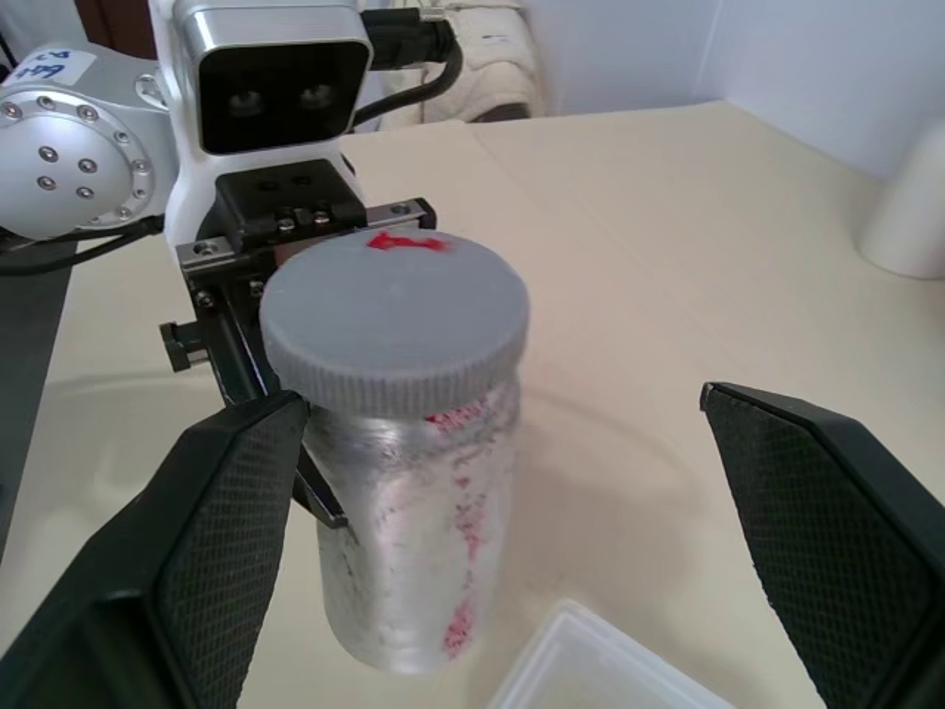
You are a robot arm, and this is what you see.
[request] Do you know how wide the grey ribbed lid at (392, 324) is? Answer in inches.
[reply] 1.9 in
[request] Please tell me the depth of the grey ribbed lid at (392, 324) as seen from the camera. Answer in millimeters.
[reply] 107 mm
